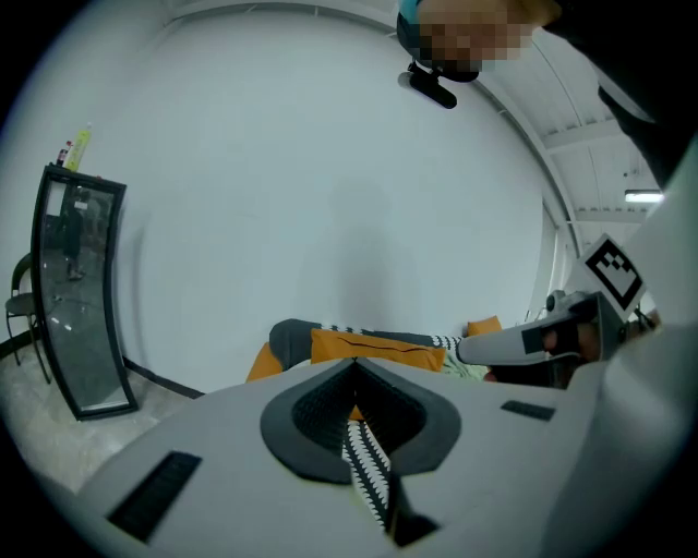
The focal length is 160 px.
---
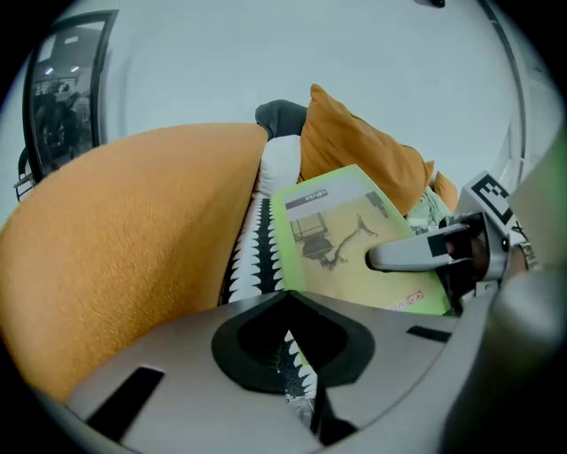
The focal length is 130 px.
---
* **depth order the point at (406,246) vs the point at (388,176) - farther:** The point at (388,176).
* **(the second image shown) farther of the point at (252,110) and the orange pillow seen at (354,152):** The point at (252,110).
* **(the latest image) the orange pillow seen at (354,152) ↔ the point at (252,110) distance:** 0.418 m.
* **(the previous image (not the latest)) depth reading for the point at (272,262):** 0.605 m.
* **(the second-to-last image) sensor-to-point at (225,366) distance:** 0.590 m.
